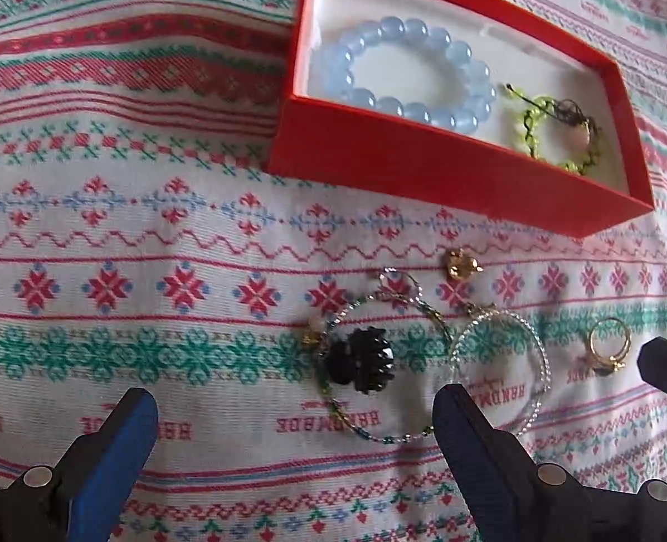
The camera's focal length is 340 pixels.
viewer distance to the point at (578, 184) ... 15.1 cm.
the point at (579, 35) depth beyond the point at (67, 432) ... 16.2 cm.
the point at (553, 321) or the point at (195, 479) farther away ... The point at (553, 321).
distance camera to the point at (32, 52) ... 14.2 cm.
the point at (346, 33) camera range ... 15.2 cm.
